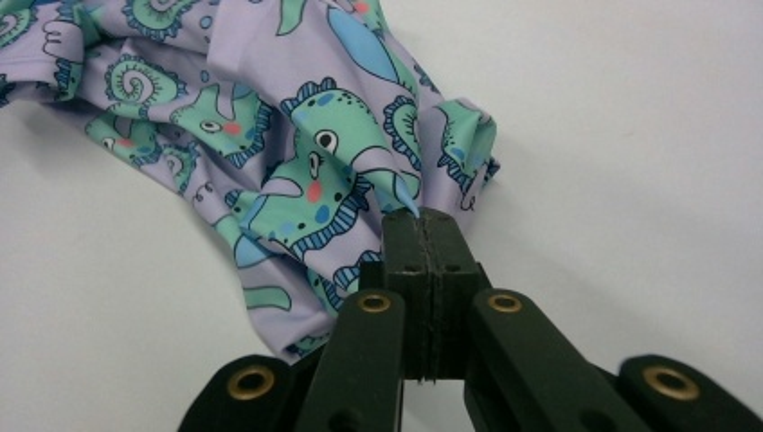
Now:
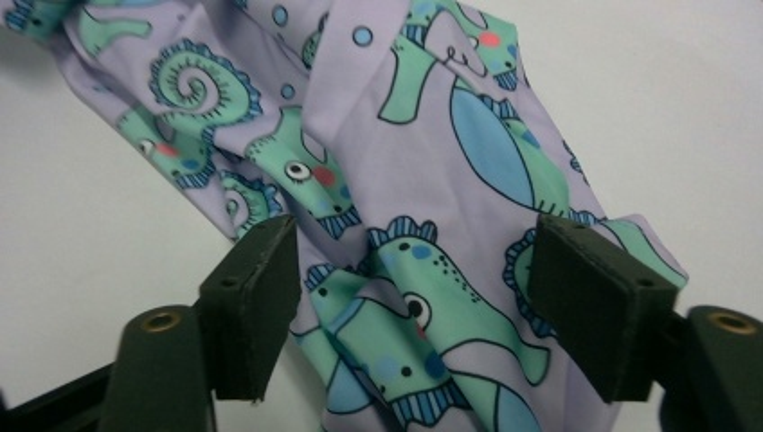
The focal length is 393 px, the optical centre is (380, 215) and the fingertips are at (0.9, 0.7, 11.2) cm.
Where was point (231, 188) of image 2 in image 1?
[169, 153]
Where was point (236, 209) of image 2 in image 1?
[173, 165]
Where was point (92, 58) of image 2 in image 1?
[78, 89]
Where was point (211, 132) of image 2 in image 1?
[146, 109]
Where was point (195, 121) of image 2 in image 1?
[135, 106]
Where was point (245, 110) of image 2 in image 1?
[175, 95]
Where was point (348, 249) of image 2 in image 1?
[251, 174]
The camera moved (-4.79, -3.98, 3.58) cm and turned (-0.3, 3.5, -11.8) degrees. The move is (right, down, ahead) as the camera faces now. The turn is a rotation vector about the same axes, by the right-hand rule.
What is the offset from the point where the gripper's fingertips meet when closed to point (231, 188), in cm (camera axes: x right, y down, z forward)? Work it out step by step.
Same point in image 1: (169, 153)
Lens distortion: small
With the camera's turn undone = (169, 153) rotated by (0.3, -3.5, 11.8) degrees = (155, 103)
Parallax in y = 103 − 188 = -85 px
Pixels from centre = 103 − 215 = -112 px
Depth = (focal length × move down − pixels from centre × move ahead) / parallax = (393 × (-3.98) − (-112) × 3.58) / (-85) = (-1564.14 − (-400.96)) / (-85) = -1163.18 / (-85) = 13.7 cm
Right of the camera = (x − centre x) × depth / focal length = (231 − 380) × 13.7 / 393 = -5.2 cm
Down from the camera = (y − centre y) × depth / focal length = (188 − 215) × 13.7 / 393 = -0.9 cm
From the fingertips = (right, down, depth) − fingertips = (-5.2, -0.9, 13.7) − (0.9, 0.7, 11.2) = (-6.1, -1.6, 2.5) cm
If I closed now, would that point be between the fingertips? no
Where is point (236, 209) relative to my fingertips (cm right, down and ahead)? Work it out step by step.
Same point in image 1: (173, 165)
Lens distortion: small
With the camera's turn undone = (173, 165) rotated by (0.3, -3.5, 11.8) degrees = (157, 116)
Parallax in y = 116 − 209 = -93 px
Pixels from centre = 116 − 215 = -99 px
Depth = (focal length × move down − pixels from centre × move ahead) / parallax = (393 × (-3.98) − (-99) × 3.58) / (-93) = (-1564.14 − (-354.42)) / (-93) = -1209.72 / (-93) = 13.0 cm
Right of the camera = (x − centre x) × depth / focal length = (236 − 380) × 13.0 / 393 = -4.8 cm
Down from the camera = (y − centre y) × depth / focal length = (209 − 215) × 13.0 / 393 = -0.2 cm
From the fingertips = (right, down, depth) − fingertips = (-4.8, -0.2, 13.0) − (0.9, 0.7, 11.2) = (-5.7, -0.9, 1.8) cm
If I closed now, would that point be between the fingertips? no
